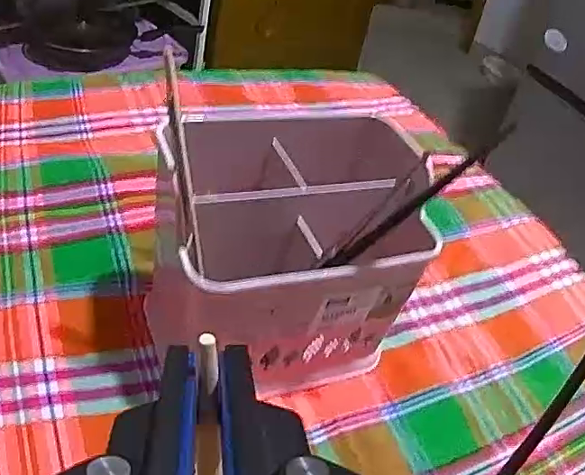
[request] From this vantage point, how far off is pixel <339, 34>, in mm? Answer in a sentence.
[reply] Pixel <339, 34> is at a depth of 2163 mm.
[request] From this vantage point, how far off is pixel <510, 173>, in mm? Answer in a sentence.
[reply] Pixel <510, 173> is at a depth of 1366 mm.
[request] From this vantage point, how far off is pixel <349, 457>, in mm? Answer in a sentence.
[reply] Pixel <349, 457> is at a depth of 317 mm.
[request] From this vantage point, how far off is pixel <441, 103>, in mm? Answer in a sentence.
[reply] Pixel <441, 103> is at a depth of 2434 mm.
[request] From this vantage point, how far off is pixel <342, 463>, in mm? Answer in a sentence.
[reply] Pixel <342, 463> is at a depth of 313 mm.
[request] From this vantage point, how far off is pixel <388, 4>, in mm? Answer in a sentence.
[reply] Pixel <388, 4> is at a depth of 3394 mm.
